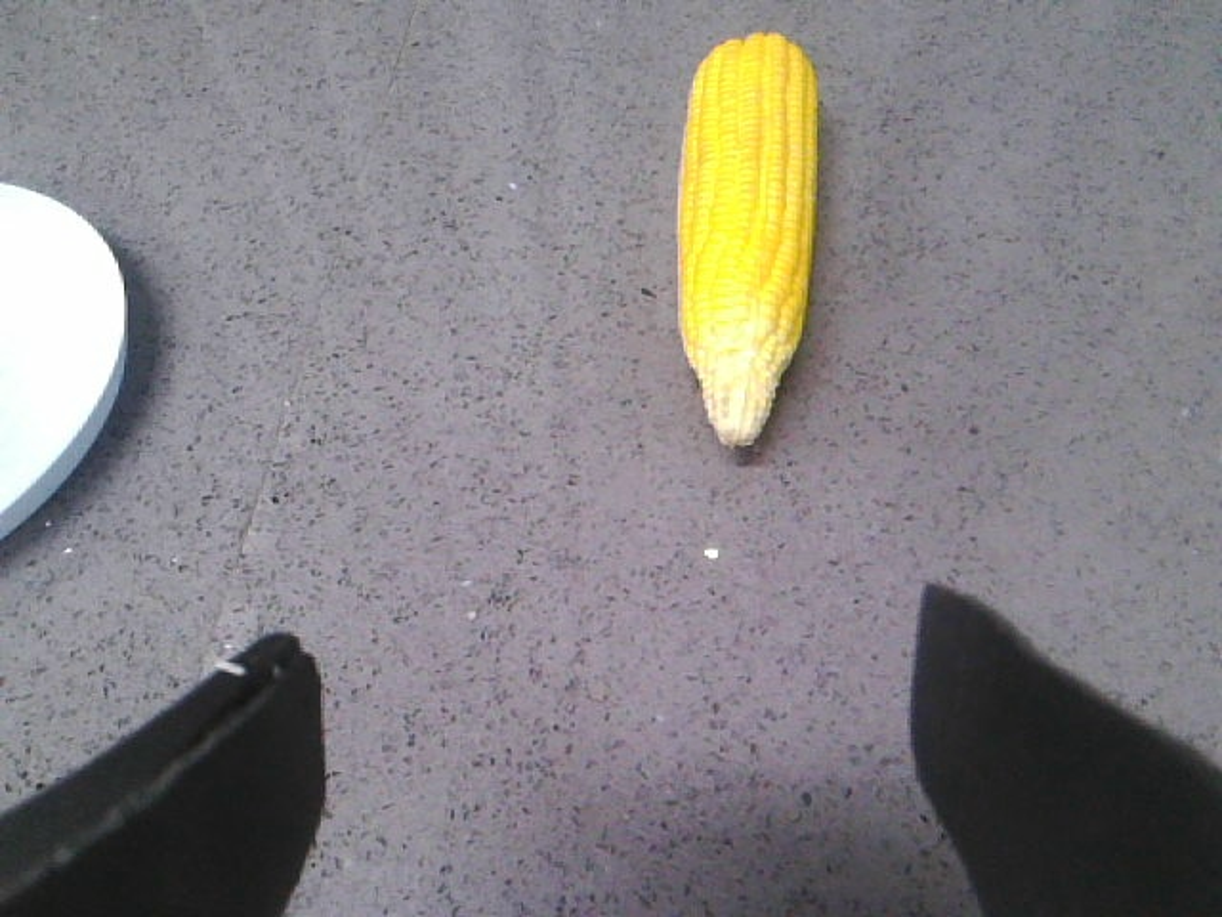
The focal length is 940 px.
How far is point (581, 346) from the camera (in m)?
0.34
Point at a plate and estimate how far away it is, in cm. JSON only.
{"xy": [62, 281], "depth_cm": 34.8}
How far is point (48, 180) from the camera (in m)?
0.39
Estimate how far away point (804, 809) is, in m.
0.25
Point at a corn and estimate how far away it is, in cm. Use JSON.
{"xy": [753, 106], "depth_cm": 34.4}
